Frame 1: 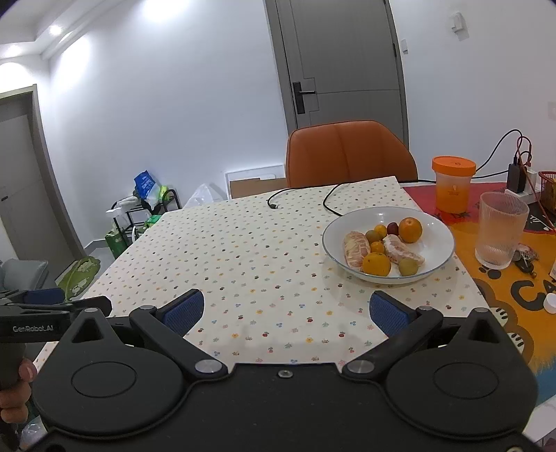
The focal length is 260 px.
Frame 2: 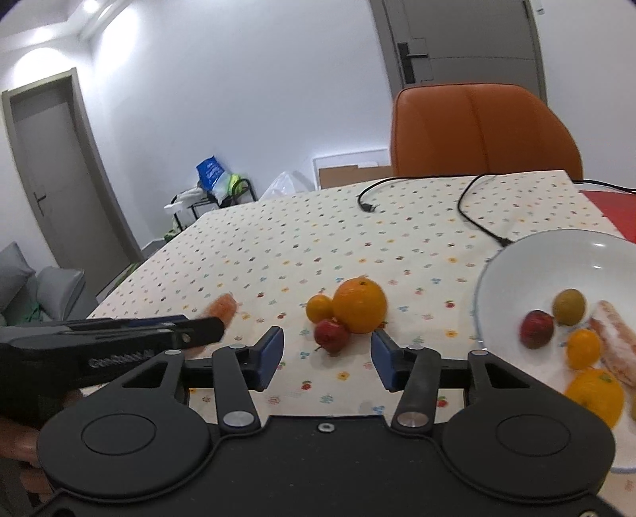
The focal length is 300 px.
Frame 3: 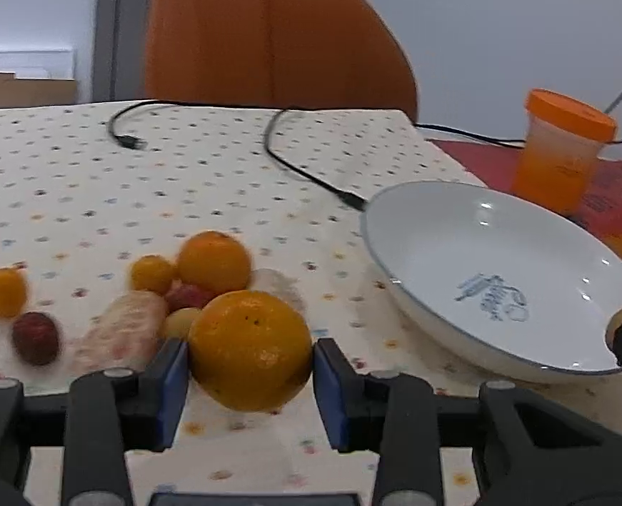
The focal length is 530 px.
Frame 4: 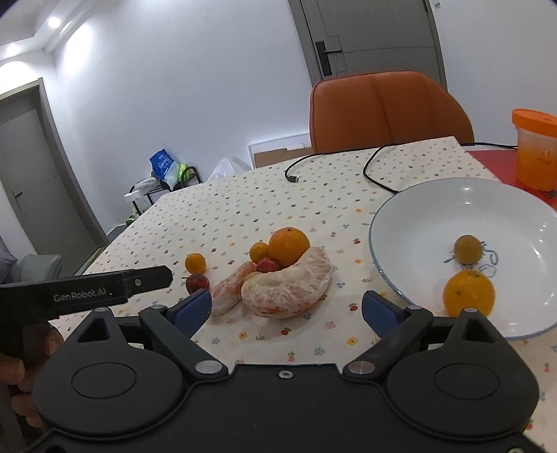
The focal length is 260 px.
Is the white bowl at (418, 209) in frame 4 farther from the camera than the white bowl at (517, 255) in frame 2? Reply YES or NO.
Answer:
YES
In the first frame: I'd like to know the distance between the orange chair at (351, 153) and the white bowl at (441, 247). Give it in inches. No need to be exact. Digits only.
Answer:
23
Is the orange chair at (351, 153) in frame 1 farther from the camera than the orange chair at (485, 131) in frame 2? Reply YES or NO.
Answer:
YES
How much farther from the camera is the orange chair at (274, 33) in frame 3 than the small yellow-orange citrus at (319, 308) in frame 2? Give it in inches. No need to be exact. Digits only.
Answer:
20
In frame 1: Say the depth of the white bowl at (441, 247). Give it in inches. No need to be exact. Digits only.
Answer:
13
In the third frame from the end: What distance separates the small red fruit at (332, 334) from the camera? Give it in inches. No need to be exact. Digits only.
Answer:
8
